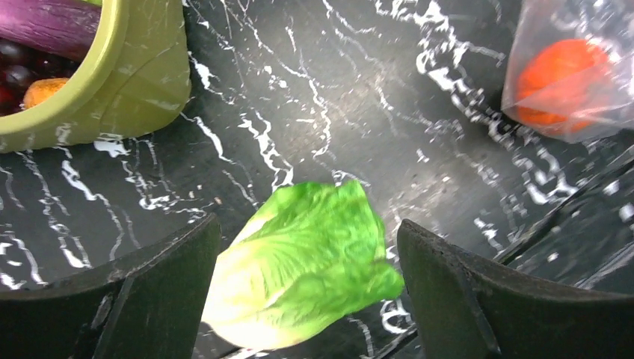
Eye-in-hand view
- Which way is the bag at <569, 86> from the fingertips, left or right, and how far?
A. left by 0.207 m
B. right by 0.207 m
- B.
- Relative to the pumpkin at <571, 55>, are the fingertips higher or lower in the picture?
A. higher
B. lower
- B.
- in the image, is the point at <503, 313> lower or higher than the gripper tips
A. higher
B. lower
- B.
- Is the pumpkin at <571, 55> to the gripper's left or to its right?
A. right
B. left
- A.
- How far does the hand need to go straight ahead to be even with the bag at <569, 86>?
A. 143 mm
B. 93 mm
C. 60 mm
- A.
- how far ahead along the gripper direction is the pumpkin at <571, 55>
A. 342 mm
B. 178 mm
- B.
